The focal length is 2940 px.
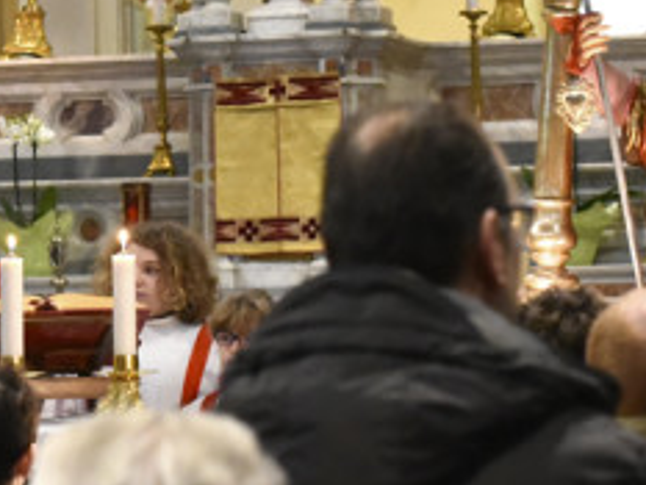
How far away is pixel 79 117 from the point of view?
1095 centimetres

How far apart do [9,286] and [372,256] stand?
2.70m

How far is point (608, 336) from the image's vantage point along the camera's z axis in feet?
12.4

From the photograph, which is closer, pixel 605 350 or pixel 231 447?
pixel 231 447

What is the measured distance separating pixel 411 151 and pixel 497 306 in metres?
0.20

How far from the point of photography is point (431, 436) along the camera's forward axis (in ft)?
9.81

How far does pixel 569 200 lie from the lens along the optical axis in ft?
26.8

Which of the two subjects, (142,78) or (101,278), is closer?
(101,278)

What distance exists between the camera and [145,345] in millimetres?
7665

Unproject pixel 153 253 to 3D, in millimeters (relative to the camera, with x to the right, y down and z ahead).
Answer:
(-445, 29, 7714)

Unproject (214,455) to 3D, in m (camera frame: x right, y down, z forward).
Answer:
(-0.09, 0.18, 2.53)

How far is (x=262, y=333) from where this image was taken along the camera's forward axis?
10.4 ft

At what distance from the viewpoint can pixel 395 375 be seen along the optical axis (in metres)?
3.02

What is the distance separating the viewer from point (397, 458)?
2991 mm

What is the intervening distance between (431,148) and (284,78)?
22.1ft

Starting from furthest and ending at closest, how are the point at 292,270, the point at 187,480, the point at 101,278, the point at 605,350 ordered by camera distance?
the point at 292,270
the point at 101,278
the point at 605,350
the point at 187,480

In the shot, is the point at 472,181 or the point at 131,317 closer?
the point at 472,181

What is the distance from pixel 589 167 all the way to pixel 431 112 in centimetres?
694

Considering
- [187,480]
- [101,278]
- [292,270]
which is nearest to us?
[187,480]

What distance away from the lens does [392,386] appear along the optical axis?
301 centimetres

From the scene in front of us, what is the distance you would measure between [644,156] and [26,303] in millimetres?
2215

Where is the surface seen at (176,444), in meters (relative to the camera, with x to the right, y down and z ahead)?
(-0.13, 0.17, 2.53)

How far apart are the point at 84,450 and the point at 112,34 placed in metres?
13.3
